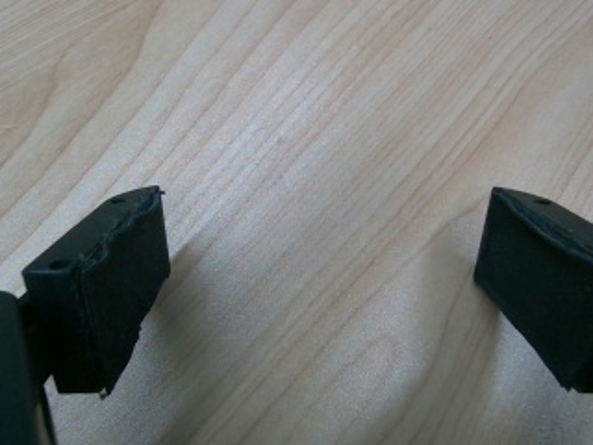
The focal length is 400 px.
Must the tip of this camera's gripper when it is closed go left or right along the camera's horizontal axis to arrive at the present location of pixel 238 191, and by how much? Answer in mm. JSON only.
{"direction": "left", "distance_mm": 25}

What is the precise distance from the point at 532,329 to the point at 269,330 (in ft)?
0.18

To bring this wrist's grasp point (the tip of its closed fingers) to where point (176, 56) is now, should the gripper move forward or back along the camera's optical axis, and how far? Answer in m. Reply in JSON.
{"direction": "forward", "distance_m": 0.019}

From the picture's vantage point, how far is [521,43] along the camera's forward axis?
0.13 m

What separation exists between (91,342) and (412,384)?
0.218ft

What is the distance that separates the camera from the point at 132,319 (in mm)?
74

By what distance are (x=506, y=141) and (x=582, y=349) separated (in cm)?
7.2

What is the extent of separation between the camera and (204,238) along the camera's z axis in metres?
0.10

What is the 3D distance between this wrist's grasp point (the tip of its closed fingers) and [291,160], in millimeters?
23

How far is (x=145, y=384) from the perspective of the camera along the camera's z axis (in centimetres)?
8.9

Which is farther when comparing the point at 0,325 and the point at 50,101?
the point at 50,101

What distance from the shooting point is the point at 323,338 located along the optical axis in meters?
0.09

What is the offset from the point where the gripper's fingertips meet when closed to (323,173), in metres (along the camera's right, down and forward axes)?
(-0.002, -0.016, 0.001)

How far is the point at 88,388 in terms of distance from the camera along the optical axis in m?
0.06

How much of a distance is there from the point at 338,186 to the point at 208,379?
5.9 cm

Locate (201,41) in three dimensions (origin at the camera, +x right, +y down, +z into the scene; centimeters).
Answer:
(-3.2, -6.0, 13.3)

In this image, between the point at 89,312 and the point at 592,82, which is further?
the point at 592,82

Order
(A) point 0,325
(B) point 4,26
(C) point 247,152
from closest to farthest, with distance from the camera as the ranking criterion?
(A) point 0,325 → (C) point 247,152 → (B) point 4,26

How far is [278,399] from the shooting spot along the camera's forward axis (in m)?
0.09

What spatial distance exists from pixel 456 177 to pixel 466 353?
0.05 metres

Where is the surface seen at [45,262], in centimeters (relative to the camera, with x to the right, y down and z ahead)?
(-3.8, 0.6, 6.0)

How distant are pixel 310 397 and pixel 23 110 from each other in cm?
11.7

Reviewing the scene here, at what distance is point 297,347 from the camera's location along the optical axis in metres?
0.09

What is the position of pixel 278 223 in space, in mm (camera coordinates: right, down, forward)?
(-5, 0, 106)

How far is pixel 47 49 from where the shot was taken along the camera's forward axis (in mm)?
131

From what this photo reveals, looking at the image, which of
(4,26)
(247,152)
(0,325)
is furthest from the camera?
(4,26)

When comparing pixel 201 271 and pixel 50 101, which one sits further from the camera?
pixel 50 101
